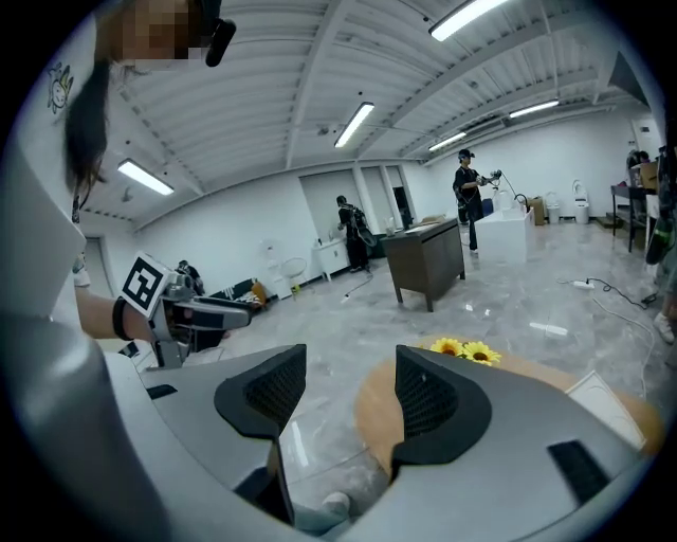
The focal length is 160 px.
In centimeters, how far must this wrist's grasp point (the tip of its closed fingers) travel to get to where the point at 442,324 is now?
142.0

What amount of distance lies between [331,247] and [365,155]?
9.634 feet

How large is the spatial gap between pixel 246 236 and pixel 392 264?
3143mm

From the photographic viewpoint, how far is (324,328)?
1738 mm

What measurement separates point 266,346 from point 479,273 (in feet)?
9.169

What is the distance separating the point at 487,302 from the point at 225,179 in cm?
480.6

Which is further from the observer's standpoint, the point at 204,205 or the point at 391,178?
the point at 391,178

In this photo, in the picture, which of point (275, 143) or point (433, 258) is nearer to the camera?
point (433, 258)

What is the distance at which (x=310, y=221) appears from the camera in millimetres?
3657

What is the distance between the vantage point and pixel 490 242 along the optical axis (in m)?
1.807

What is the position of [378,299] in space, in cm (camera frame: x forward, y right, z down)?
(203.7, 41.4, 38.1)

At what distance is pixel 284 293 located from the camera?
3323mm

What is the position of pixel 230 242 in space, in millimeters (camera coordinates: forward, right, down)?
(3012, -2540, -586)

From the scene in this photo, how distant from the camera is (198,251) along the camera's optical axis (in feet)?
9.050

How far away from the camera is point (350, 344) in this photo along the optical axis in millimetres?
1359

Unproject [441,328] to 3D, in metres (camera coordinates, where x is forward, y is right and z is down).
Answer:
(1.157, 0.781, 0.484)

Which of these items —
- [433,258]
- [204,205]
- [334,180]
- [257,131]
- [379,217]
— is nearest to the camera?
[433,258]

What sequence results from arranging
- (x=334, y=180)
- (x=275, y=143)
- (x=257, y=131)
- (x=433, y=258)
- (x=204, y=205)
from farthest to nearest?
1. (x=334, y=180)
2. (x=204, y=205)
3. (x=275, y=143)
4. (x=257, y=131)
5. (x=433, y=258)

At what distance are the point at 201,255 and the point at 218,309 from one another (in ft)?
13.192

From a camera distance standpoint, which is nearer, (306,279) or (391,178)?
(306,279)

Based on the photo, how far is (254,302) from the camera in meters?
2.649

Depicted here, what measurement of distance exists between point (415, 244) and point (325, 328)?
1288 mm

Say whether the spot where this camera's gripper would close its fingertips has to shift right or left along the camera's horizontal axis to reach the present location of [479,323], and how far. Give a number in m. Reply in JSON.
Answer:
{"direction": "right", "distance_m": 1.072}

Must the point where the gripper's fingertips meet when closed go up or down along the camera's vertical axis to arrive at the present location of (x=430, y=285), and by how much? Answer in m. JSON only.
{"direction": "down", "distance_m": 0.085}

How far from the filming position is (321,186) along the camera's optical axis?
12.543ft

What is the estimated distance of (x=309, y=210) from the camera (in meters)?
3.637

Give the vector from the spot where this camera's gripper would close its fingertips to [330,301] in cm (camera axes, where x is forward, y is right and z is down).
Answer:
(234.2, -23.9, 43.6)
